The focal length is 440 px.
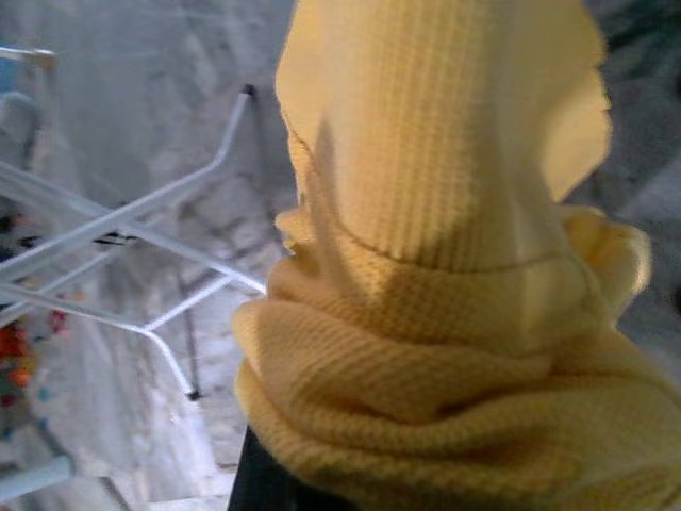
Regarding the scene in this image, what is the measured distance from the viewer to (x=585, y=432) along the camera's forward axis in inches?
2.42

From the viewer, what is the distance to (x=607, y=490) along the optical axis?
0.061m

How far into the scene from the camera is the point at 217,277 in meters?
1.032

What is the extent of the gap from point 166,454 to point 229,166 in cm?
77.6

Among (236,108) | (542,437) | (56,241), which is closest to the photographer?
(542,437)

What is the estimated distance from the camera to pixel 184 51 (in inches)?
42.06

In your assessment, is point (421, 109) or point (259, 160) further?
point (259, 160)

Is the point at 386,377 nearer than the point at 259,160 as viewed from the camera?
Yes

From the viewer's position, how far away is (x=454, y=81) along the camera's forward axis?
0.201ft

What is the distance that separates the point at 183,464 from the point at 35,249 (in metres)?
0.781

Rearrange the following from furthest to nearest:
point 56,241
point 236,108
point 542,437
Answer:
point 236,108
point 56,241
point 542,437

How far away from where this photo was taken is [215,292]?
3.402 feet

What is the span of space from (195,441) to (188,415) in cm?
6.5

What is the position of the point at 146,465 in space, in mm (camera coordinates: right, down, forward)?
(-555, 585, 1186)

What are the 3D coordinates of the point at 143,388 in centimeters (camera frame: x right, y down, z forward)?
(-56.4, 37.0, 119.0)

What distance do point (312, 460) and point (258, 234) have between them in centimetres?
93.8

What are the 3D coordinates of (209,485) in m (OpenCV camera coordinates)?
(-0.339, 0.571, 1.058)

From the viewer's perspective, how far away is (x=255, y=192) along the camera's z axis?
970 millimetres

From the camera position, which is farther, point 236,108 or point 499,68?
point 236,108

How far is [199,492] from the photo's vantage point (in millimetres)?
1076

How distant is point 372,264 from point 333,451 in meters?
0.025

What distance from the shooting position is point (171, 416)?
1126 mm

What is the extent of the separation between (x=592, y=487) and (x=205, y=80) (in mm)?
1138
